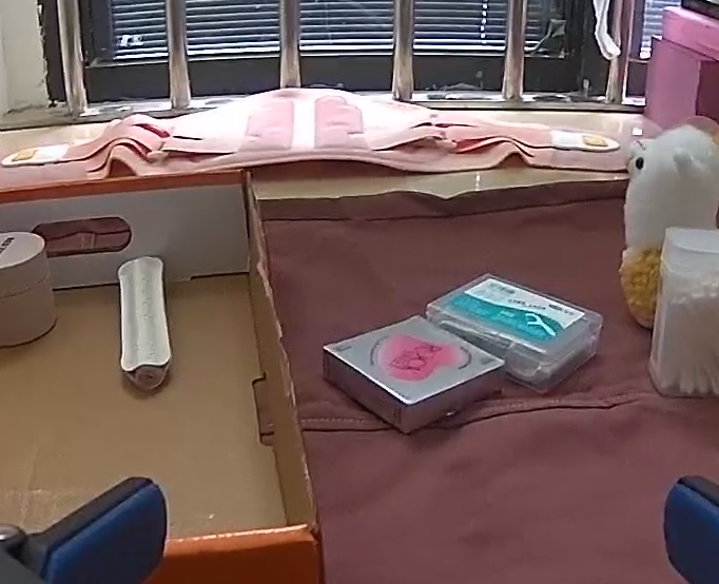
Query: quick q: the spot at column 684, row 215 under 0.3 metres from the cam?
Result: No
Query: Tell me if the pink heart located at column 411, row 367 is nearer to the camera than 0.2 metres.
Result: No
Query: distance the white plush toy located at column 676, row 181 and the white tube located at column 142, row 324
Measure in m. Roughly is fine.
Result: 0.30 metres
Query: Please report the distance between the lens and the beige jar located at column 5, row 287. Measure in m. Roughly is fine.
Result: 0.42 metres
